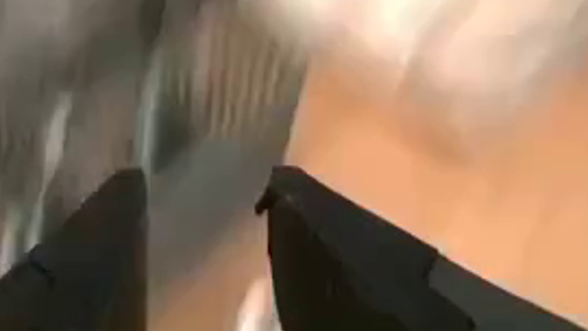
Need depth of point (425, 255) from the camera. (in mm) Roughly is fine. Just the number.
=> 83
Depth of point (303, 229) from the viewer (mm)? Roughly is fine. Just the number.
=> 92
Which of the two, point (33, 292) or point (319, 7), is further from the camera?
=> point (319, 7)
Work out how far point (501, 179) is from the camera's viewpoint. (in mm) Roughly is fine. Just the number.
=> 543
